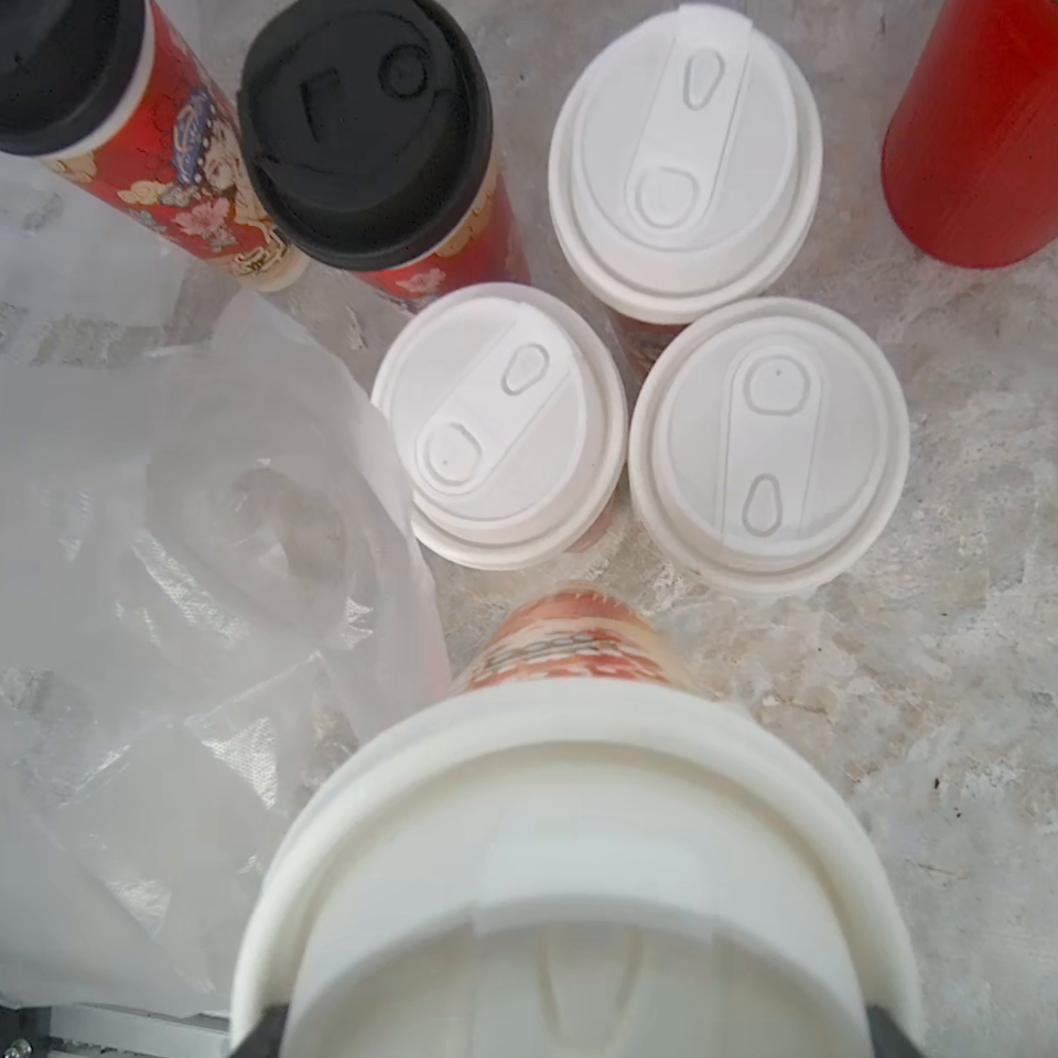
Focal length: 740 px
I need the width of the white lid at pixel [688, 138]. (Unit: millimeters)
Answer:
89 mm, roughly.
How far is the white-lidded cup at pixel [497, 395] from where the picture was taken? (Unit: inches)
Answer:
It's 9.6 in away.
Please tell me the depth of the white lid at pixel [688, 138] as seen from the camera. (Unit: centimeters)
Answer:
It's 23.7 cm away.
